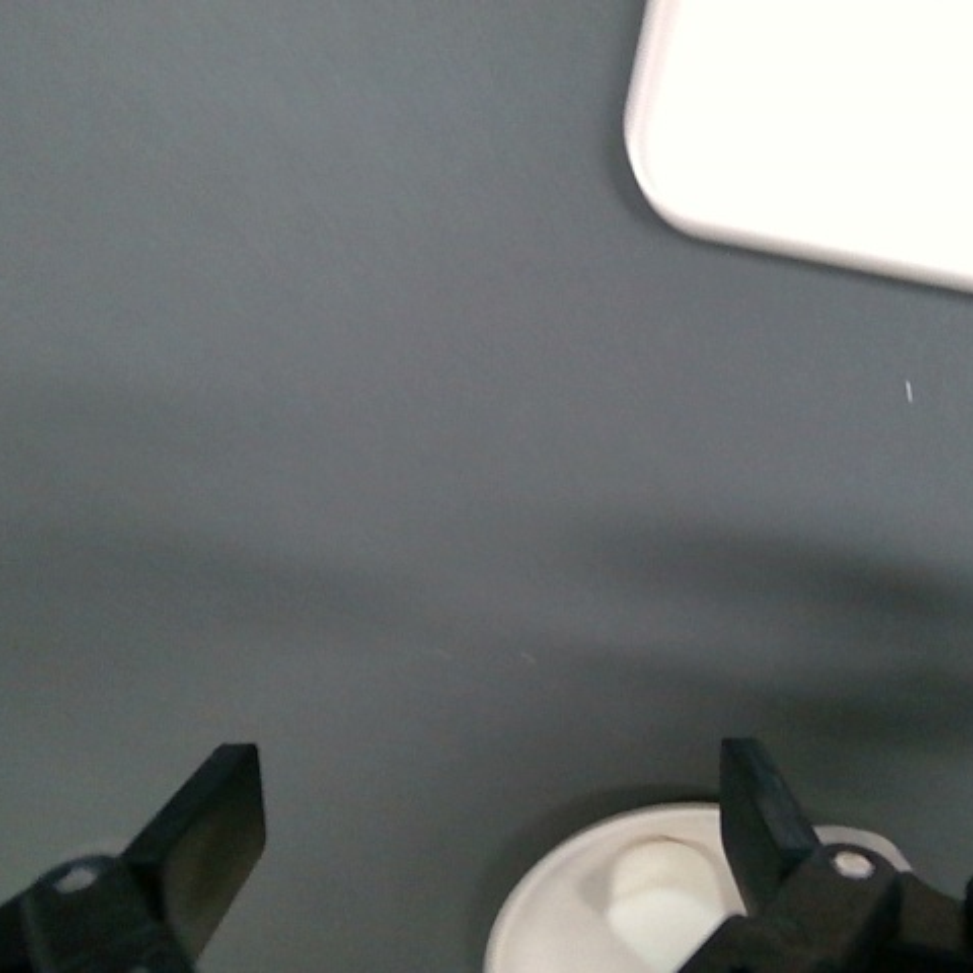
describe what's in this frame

A dark gripper's two jaws reach in over a plain grey surface, with a white round-cornered object at the top right and a pale round dish holding a whitish item at the bottom.

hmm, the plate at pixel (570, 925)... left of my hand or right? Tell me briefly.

Right.

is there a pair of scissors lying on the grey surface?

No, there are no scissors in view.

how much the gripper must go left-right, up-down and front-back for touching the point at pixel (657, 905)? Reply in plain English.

6.6 centimeters right, 15.8 centimeters down and 20.7 centimeters forward, relative to the hand.

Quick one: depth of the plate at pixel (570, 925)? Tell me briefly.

Somewhere near 38.7 centimeters.

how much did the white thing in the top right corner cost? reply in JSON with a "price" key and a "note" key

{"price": null, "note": "can't tell the price from a photo"}

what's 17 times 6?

It's 102

